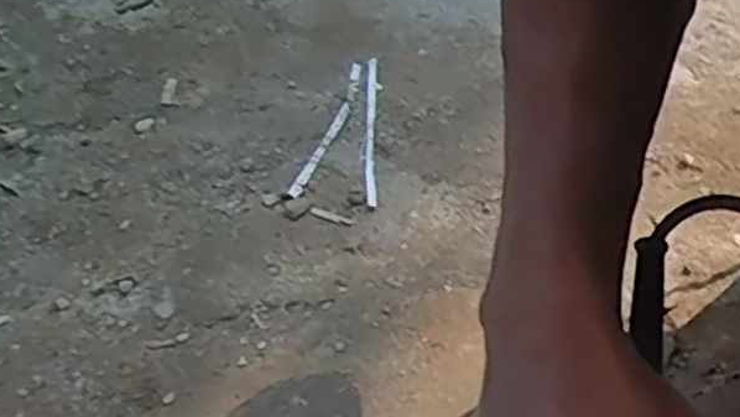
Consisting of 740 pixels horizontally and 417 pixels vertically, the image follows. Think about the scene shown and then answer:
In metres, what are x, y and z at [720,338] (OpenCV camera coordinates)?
(0.240, 0.089, 0.558)

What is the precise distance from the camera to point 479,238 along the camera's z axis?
659 millimetres

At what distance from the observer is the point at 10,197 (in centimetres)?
75.7

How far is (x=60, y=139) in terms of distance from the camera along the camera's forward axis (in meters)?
0.809

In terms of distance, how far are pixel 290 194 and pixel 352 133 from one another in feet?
0.303

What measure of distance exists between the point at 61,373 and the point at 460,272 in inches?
11.70

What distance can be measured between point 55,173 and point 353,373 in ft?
1.203

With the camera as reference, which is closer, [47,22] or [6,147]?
[6,147]

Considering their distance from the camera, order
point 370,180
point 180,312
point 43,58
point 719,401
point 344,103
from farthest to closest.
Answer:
point 43,58 > point 344,103 > point 370,180 > point 180,312 > point 719,401

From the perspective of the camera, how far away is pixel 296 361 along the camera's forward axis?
59.3 centimetres

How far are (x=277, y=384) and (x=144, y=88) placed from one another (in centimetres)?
40.2

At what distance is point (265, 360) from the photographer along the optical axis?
59.6 centimetres

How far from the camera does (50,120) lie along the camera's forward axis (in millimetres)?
831

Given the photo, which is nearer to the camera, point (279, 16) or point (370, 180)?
point (370, 180)

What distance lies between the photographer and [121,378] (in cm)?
59.7

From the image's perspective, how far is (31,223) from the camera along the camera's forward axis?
731 millimetres

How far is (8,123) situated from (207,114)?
200 mm

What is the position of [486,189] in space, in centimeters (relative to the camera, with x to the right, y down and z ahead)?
(9.8, -1.6, 69.5)

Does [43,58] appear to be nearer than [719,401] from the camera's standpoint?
No

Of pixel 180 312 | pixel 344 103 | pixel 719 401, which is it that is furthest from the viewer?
pixel 344 103

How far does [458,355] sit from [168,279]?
0.238 meters

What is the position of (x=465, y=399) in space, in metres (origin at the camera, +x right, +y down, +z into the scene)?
(0.063, 0.125, 0.547)

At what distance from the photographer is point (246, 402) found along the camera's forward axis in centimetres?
56.9
